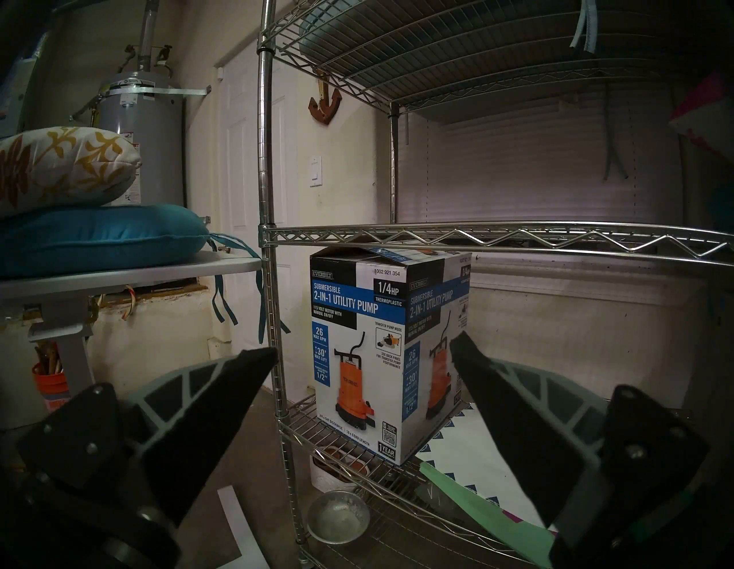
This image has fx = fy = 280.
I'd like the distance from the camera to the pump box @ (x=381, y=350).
41.2 centimeters
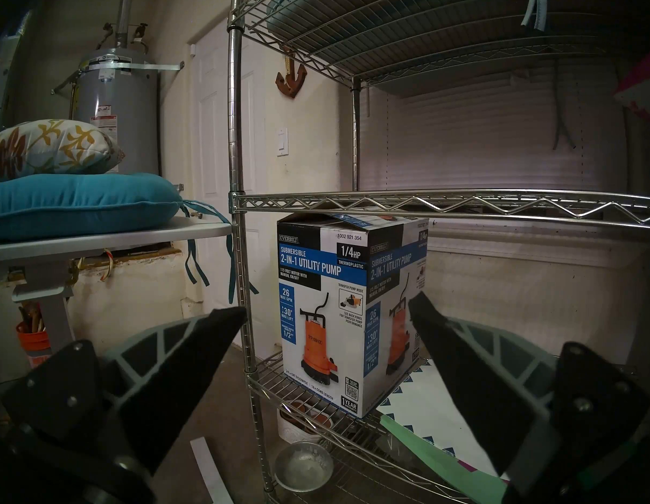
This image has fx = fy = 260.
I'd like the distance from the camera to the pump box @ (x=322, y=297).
44.3 centimeters
